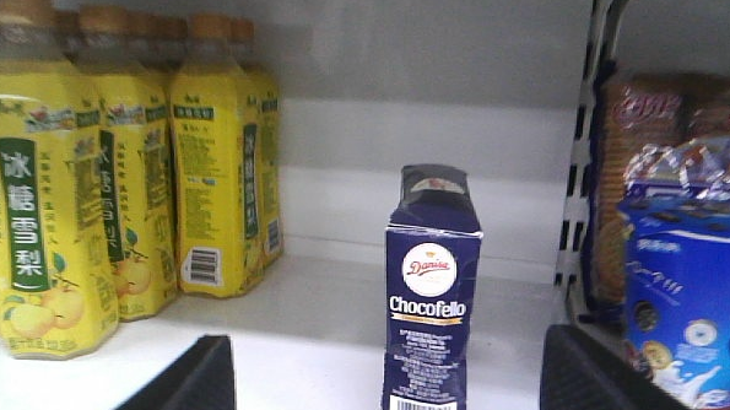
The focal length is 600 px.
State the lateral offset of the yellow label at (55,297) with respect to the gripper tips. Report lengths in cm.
left by 19.5
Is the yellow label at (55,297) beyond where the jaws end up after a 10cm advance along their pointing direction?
Yes.
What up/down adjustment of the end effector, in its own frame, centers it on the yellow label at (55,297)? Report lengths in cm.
down by 10.3
